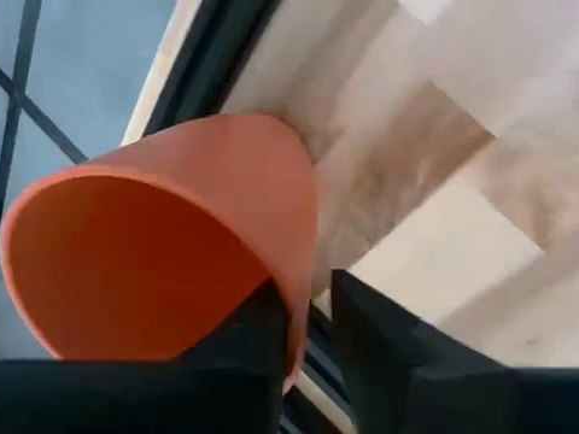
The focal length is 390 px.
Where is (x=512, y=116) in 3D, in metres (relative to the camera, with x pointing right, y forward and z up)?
(0.067, 0.119, 0.030)

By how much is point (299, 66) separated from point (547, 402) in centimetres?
12.6

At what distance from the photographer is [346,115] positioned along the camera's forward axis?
13.8 centimetres

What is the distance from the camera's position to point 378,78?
0.130 metres

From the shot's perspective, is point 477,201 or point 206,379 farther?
point 477,201

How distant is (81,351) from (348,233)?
0.100m

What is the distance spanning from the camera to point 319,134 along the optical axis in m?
0.145

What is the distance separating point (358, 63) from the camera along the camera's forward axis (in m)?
0.130

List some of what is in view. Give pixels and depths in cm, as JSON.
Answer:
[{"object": "orange cup", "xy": [164, 241], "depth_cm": 14.4}]

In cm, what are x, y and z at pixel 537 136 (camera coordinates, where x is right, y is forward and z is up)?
(7.4, 11.8, 2.4)

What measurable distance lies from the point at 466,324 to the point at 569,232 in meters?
0.048

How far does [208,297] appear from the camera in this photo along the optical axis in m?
0.140

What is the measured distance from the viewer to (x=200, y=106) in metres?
0.160

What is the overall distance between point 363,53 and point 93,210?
0.326 feet

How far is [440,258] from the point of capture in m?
0.143

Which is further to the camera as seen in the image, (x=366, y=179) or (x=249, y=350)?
(x=366, y=179)

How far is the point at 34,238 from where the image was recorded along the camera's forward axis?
0.326ft

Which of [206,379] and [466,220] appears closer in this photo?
[206,379]
